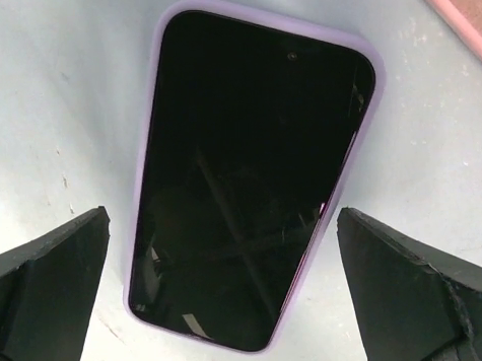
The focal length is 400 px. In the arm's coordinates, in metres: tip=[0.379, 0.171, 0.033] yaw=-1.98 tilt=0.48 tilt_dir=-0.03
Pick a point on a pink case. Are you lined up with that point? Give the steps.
Pink case: at (224, 8)
Where the gripper would land: (227, 204)
Gap right in the picture ≈ -0.001 m
Gap up in the picture ≈ 0.072 m
Picture right, in the arm's axes = (cos(yaw), sin(yaw)) = (cos(-1.98), sin(-1.98)) = (-0.398, -0.917)
Picture up, in the arm's axes = (-sin(yaw), cos(yaw)) = (0.917, -0.398)
Move = gap right · picture right + gap up · picture up = -0.001 · (-0.398, -0.917) + 0.072 · (0.917, -0.398) = (0.066, -0.028) m
Goal = tip + move = (0.379, 0.171) + (0.066, -0.028) = (0.445, 0.143) m
Distance to move = √(0.066² + (-0.028)²) = 0.072 m
Lined up (within 0.02 m)? 0.072 ≥ 0.02, so no
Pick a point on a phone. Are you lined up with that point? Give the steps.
Phone: at (263, 96)
Where the gripper would land: (227, 204)
Gap right in the picture ≈ 0.013 m
Gap up in the picture ≈ 0.044 m
Picture right, in the arm's axes = (cos(yaw), sin(yaw)) = (cos(-1.98), sin(-1.98)) = (-0.398, -0.917)
Picture up, in the arm's axes = (-sin(yaw), cos(yaw)) = (0.917, -0.398)
Move = gap right · picture right + gap up · picture up = 0.013 · (-0.398, -0.917) + 0.044 · (0.917, -0.398) = (0.035, -0.029) m
Goal = tip + move = (0.379, 0.171) + (0.035, -0.029) = (0.414, 0.142) m
Distance to move = √(0.035² + (-0.029)²) = 0.045 m
Lined up (within 0.02 m)? 0.045 ≥ 0.02, so no
